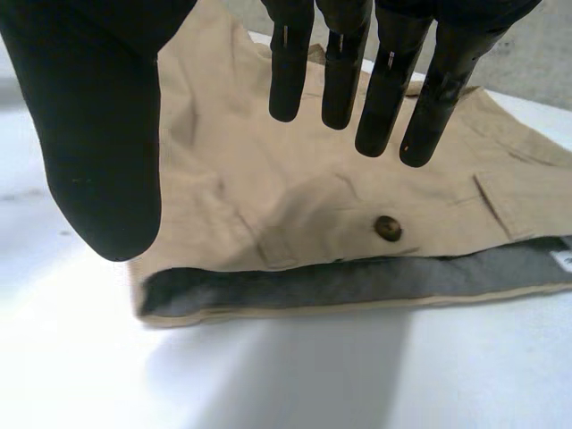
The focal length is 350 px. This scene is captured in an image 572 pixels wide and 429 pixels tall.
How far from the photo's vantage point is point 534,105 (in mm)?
597

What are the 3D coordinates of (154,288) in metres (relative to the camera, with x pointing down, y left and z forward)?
(0.041, 0.068, 0.187)

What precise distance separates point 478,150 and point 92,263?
35.9 centimetres

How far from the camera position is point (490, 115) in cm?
40.9

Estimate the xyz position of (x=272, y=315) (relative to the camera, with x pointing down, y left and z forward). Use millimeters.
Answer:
(55, 6, 186)

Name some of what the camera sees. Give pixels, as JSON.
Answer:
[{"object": "shorts", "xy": [295, 197]}, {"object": "brown button", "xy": [386, 228]}]

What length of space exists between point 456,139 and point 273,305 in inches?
11.54

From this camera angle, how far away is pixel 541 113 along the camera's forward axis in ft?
1.87

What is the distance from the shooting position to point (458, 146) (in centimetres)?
36.2

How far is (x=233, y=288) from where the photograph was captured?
0.19m

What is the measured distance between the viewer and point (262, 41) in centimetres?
73.3

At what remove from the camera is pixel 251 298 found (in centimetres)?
19.0

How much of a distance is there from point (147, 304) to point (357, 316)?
11.1cm

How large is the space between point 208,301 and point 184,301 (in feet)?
0.04

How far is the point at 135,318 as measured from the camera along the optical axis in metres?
0.18
